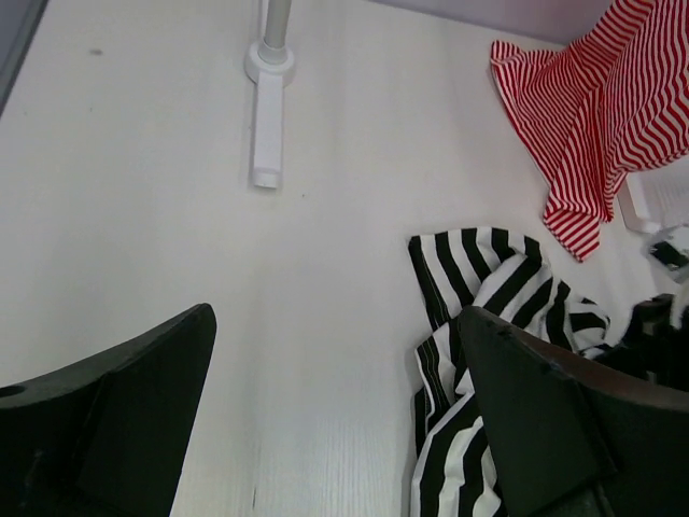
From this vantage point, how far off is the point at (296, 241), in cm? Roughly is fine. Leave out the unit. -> 45
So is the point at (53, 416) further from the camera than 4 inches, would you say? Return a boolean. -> False
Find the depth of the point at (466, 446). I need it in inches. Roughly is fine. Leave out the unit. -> 15
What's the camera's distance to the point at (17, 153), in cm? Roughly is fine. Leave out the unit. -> 41
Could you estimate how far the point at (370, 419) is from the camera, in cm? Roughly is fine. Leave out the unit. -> 39
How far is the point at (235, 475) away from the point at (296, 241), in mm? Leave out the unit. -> 227
